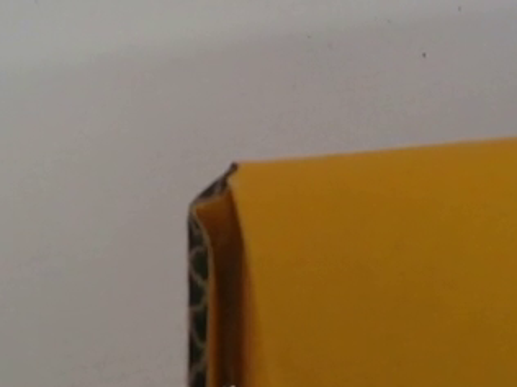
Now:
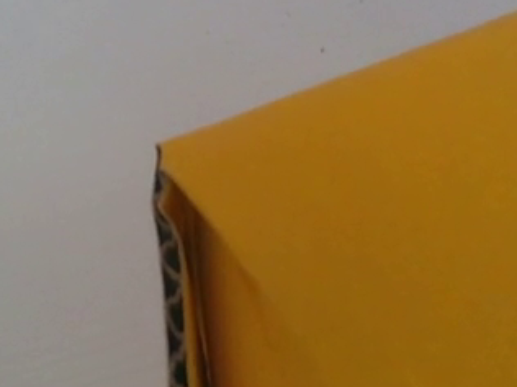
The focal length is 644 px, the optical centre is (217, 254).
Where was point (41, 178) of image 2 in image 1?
[153, 178]
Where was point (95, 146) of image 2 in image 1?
[206, 147]
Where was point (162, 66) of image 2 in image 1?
[271, 70]
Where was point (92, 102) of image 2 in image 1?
[202, 104]
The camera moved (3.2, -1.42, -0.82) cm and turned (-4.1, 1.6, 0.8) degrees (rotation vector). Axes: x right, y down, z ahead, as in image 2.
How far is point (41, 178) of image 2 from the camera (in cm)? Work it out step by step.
Same point in image 1: (153, 178)
Lens distortion: small
Without the rotation = (153, 178) rotated by (4.1, -1.6, -0.8) degrees = (133, 132)
Parallax in x = 133 - 41 = 92 px
Pixels from centre = 133 - 217 = -84 px
Depth = (focal length · move right - pixels from centre · move ahead) / parallax = (644 · 3.2 - (-84) · (-0.82)) / 92 = (2060.8 - 68.88) / 92 = 1991.92 / 92 = 21.7 cm
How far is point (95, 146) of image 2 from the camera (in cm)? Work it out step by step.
Same point in image 1: (206, 147)
Lens distortion: small
Without the rotation = (206, 147) rotated by (4.1, -1.6, -0.8) degrees = (186, 99)
Parallax in x = 186 - 95 = 91 px
Pixels from centre = 186 - 217 = -31 px
Depth = (focal length · move right - pixels from centre · move ahead) / parallax = (644 · 3.2 - (-31) · (-0.82)) / 91 = (2060.8 - 25.42) / 91 = 2035.38 / 91 = 22.4 cm
